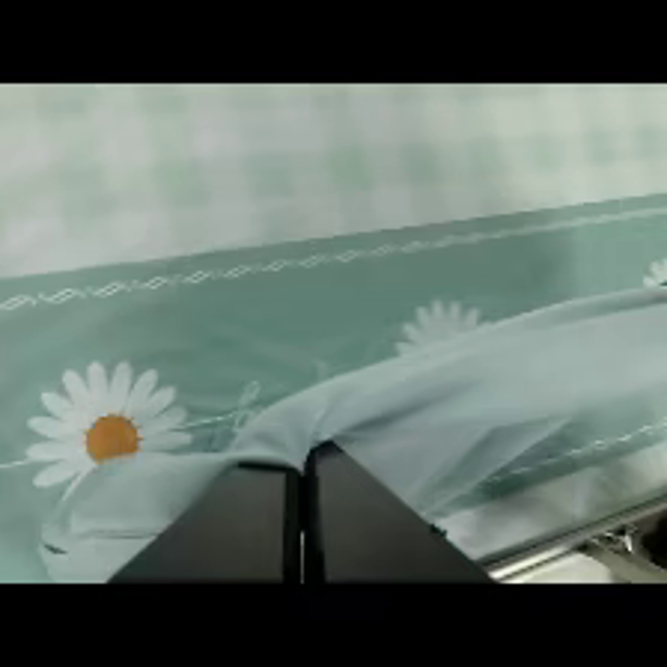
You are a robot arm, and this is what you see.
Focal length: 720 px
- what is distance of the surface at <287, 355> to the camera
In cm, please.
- 59.1 cm
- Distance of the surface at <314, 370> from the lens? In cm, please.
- 59.8 cm
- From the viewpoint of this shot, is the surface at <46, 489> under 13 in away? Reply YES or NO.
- NO
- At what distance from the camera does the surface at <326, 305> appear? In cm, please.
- 61.1 cm
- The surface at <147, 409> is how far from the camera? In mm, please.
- 540 mm
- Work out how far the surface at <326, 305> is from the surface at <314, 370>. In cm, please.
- 5.8 cm
